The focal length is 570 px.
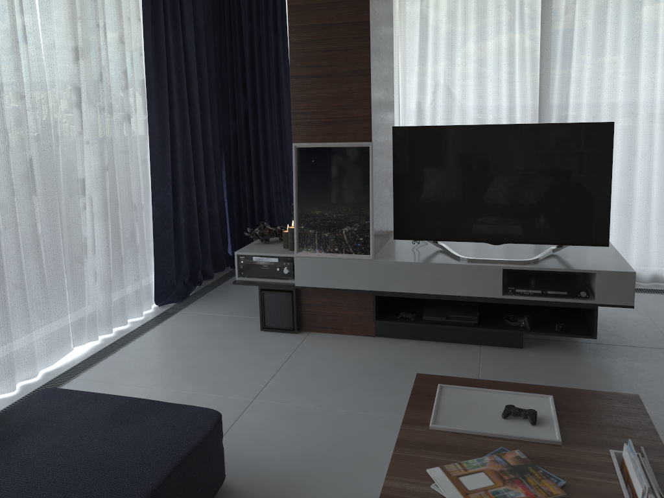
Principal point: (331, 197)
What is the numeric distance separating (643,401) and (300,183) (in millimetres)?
2123

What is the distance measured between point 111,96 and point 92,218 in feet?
2.72

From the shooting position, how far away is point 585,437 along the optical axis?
181 cm

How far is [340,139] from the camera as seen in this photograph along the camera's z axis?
3.42 metres

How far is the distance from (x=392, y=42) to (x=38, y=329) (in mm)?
2848

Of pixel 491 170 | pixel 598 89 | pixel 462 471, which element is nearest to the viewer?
pixel 462 471

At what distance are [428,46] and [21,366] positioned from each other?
3636 millimetres

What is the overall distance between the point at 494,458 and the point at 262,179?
12.1 ft

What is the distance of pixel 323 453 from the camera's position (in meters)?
2.34

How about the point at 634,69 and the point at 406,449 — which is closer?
the point at 406,449

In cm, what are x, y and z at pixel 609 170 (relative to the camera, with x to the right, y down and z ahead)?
(154, -15, 318)

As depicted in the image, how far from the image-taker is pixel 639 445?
1.76 meters

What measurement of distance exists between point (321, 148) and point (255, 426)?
1621mm

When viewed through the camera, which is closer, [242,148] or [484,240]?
[484,240]

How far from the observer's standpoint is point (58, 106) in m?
3.30

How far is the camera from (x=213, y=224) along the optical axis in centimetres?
499

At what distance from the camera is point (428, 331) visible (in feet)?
11.3

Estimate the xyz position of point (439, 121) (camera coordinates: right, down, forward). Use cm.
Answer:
(90, -63, 477)

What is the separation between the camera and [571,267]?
3.15 m

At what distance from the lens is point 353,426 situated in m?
2.54

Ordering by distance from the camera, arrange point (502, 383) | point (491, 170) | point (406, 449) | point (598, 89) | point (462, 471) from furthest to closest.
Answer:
point (598, 89)
point (491, 170)
point (502, 383)
point (406, 449)
point (462, 471)

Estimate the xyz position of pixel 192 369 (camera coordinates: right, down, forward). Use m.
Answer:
(-0.77, 0.95, 3.17)

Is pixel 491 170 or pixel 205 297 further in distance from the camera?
pixel 205 297
